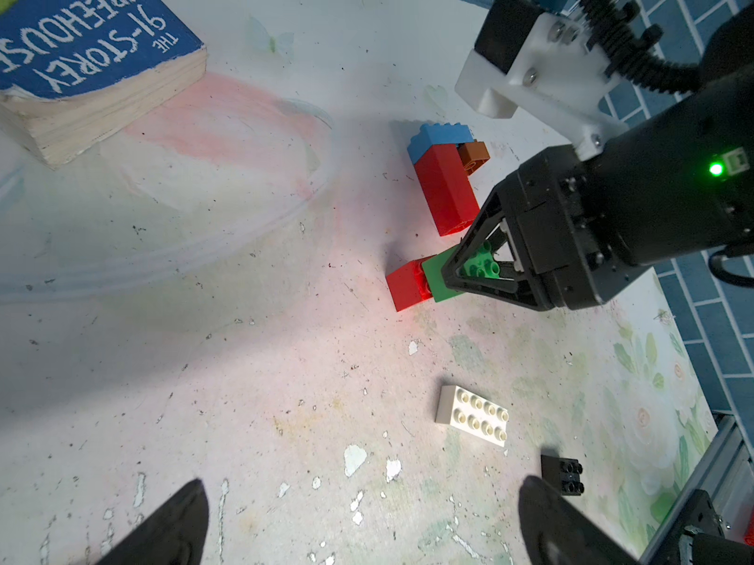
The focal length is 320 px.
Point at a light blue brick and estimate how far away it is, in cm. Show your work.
Position in the image: (442, 137)
Endpoints: (407, 148), (465, 125)
Size in pixels = sqrt((465 - 407)**2 + (148 - 125)**2) = 62 px
Physical size ~ 6.5 cm
Depth = focal length * physical size / size in pixels = 320 * 6.5 / 62 = 33.5 cm
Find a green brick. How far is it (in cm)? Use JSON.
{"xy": [438, 283], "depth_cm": 24.0}
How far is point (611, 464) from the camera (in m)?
0.375
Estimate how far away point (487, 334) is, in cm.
32.7
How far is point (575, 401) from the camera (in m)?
0.370
